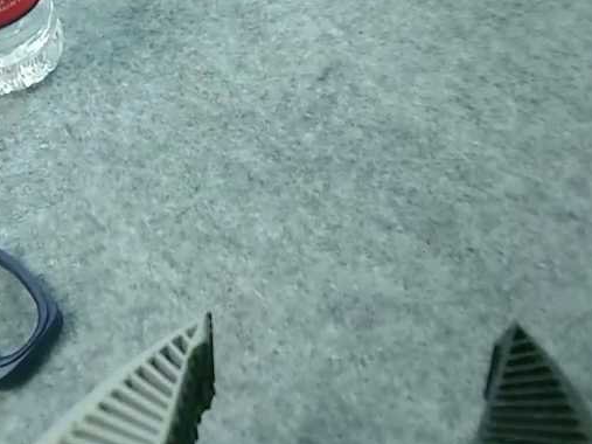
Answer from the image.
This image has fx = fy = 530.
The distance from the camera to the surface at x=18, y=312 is 0.153 m.
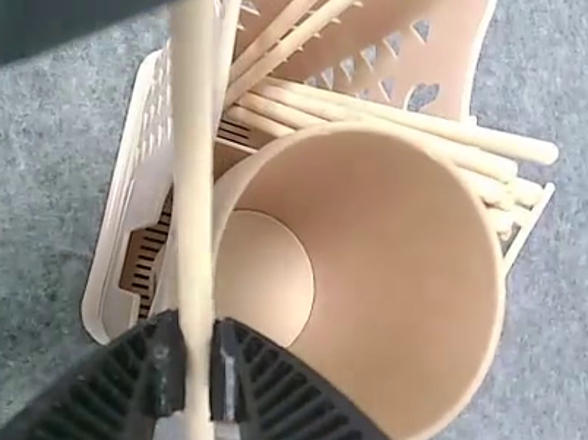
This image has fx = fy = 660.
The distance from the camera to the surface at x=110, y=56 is 0.329 m.
